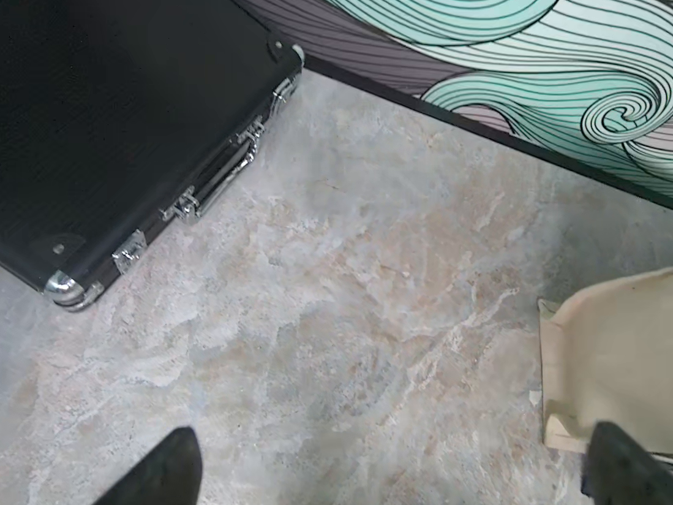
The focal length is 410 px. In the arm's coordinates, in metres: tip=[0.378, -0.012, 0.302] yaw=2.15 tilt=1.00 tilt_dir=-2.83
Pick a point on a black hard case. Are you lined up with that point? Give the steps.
Black hard case: pixel (68, 113)
Going straight down, the gripper lands at: (253, 435)
Gap right in the picture ≈ -0.176 m
Gap up in the picture ≈ 0.206 m
Picture right, in the arm's axes = (cos(yaw), sin(yaw)) = (cos(2.15), sin(2.15)) = (-0.547, 0.837)
Picture up, in the arm's axes = (-sin(yaw), cos(yaw)) = (-0.837, -0.547)
Move = gap right × picture right + gap up × picture up = -0.176 × (-0.547, 0.837) + 0.206 × (-0.837, -0.547) = (-0.076, -0.260) m
Goal = tip + move = (0.378, -0.012) + (-0.076, -0.260) = (0.302, -0.272) m
Distance to move = √((-0.076)² + (-0.260)²) = 0.271 m
Lined up (within 0.02 m)? 0.271 ≥ 0.02, so no
